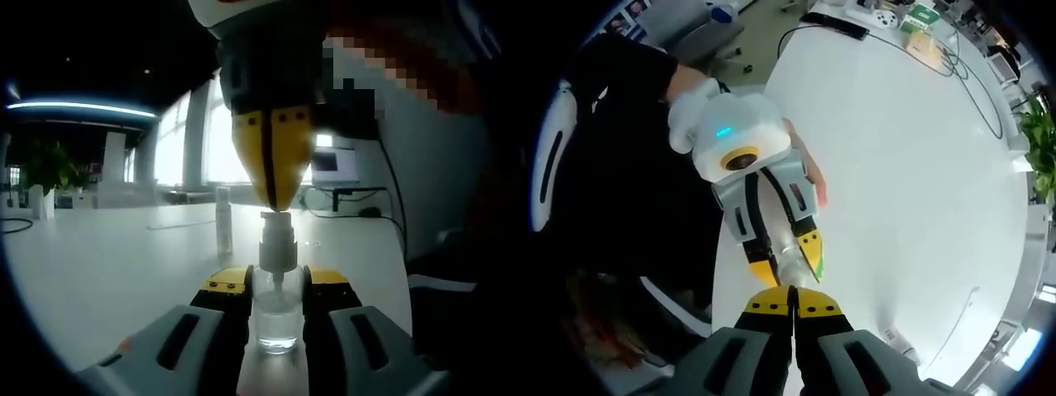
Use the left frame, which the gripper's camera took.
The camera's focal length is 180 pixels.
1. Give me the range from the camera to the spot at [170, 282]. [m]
0.197 m
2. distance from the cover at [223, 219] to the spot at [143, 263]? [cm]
17.7 cm
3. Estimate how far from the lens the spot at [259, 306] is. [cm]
8.8 cm
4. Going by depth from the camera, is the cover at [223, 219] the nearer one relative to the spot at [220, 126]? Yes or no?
yes
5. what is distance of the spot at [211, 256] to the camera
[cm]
30.7 cm
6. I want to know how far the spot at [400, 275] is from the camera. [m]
0.177 m
